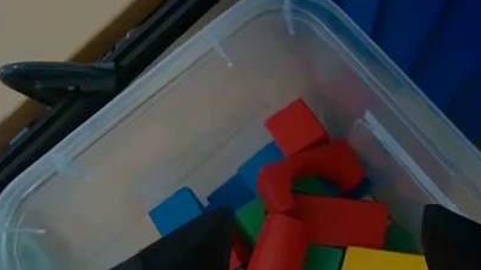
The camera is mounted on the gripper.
the red plastic block @ (x=295, y=127) side relative to gripper (left/right) ... left
end effector to the red plastic block @ (x=295, y=127) axial ... 5.5 inches
